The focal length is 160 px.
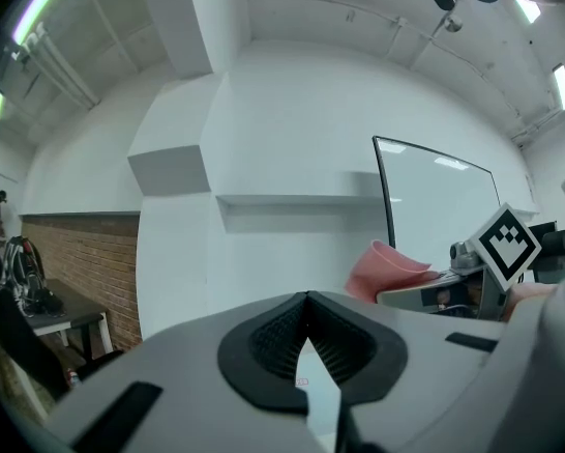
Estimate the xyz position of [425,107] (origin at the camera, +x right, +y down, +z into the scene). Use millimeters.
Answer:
(1198, -1022, 789)

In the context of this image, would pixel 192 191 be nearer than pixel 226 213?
Yes

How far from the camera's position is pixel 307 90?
0.78 m

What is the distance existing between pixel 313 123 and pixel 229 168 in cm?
49.8

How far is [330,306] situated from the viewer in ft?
0.28

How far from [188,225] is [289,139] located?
2.019 ft

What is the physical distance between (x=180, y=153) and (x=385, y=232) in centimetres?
109.1

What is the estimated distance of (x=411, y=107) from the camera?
0.78m

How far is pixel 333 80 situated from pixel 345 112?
1.170 ft

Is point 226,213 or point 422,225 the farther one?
point 226,213

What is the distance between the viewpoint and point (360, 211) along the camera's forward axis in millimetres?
819

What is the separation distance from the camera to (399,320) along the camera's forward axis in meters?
0.06

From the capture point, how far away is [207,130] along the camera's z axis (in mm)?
556

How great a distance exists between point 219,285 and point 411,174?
3.337 ft

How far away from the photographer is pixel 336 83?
2.623 ft

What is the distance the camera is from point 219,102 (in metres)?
0.61

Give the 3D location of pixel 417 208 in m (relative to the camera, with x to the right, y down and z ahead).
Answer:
(0.558, -0.069, 0.508)

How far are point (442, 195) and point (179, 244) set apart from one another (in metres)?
1.23

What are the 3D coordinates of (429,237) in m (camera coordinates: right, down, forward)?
(0.615, 0.056, 0.491)

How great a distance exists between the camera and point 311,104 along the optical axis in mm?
759
